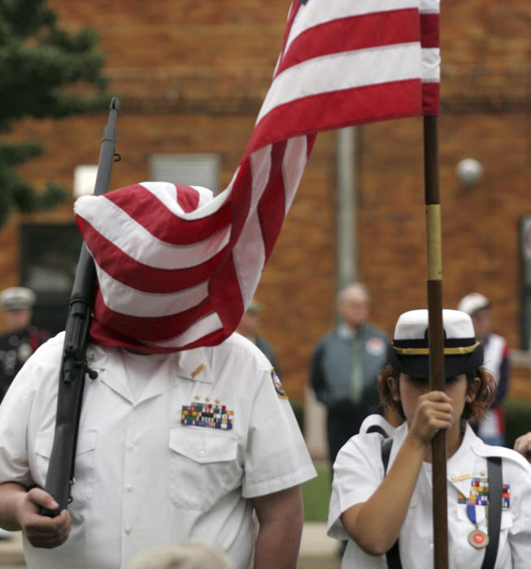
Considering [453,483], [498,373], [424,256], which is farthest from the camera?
[424,256]

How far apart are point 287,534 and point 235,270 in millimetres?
714

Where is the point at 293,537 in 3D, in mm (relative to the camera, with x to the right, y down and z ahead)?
(74, 660, 6059)

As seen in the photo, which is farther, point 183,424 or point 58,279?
point 58,279

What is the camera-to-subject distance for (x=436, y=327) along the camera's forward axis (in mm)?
5680

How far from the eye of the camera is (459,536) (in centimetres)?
576

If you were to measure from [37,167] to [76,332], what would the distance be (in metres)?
24.6

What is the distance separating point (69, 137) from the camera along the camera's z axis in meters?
30.6

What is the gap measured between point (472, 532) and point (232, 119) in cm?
2537

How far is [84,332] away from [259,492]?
64cm

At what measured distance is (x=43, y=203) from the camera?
978 inches

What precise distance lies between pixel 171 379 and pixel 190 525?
443 millimetres

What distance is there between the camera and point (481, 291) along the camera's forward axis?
30.4 meters

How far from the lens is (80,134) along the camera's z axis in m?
30.6

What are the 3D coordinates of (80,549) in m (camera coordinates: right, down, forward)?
(-0.47, 0.67, 5.85)

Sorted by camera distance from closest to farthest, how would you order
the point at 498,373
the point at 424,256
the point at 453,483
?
the point at 453,483
the point at 498,373
the point at 424,256

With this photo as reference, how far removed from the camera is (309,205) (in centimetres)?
3058

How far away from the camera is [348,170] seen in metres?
30.5

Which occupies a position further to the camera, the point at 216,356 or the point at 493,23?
the point at 493,23

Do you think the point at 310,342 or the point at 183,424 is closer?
the point at 183,424

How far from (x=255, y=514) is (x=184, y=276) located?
907mm

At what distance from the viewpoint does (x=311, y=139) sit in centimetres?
632

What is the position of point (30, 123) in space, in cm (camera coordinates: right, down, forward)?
(-307, -210, 3041)
